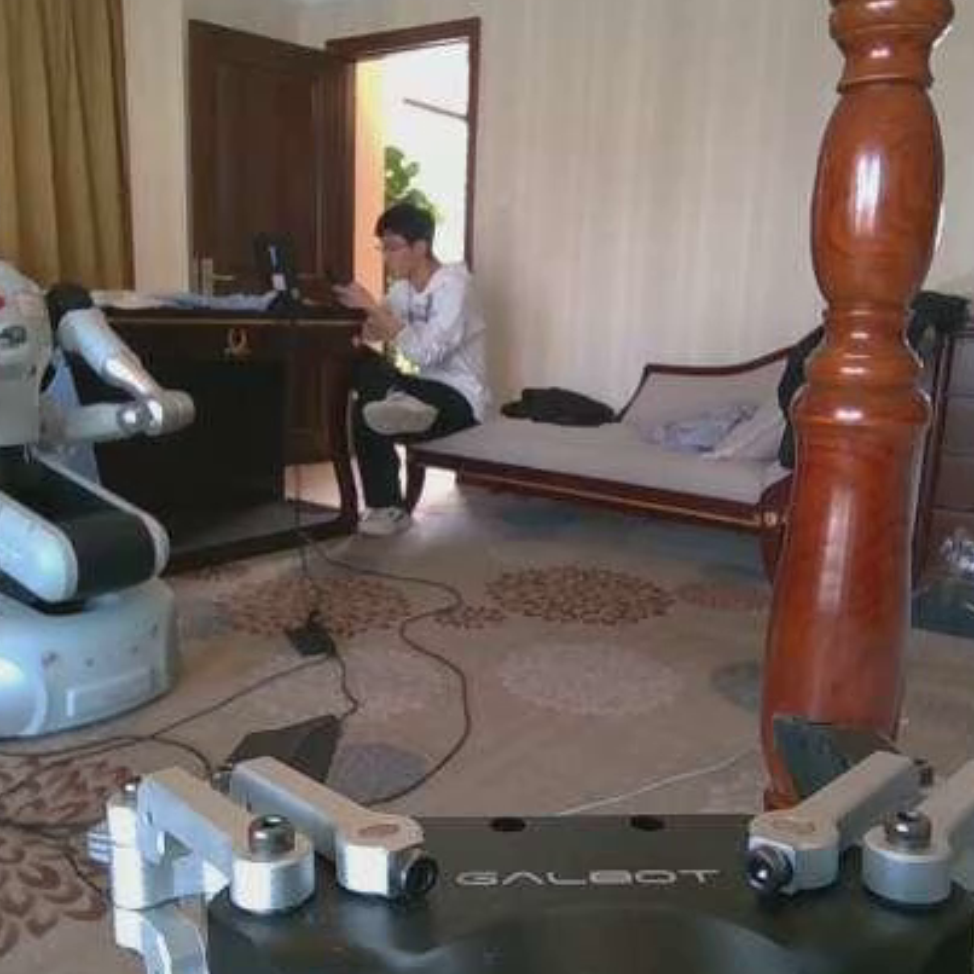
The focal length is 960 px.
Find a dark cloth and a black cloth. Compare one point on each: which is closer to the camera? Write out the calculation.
Dark cloth: at (564, 407), depth ≈ 402.5 cm
Black cloth: at (946, 315), depth ≈ 283.7 cm
Depths: 283.7 < 402.5
Answer: black cloth
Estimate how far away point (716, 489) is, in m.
3.12
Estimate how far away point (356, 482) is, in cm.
357.1
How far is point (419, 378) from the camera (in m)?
3.56
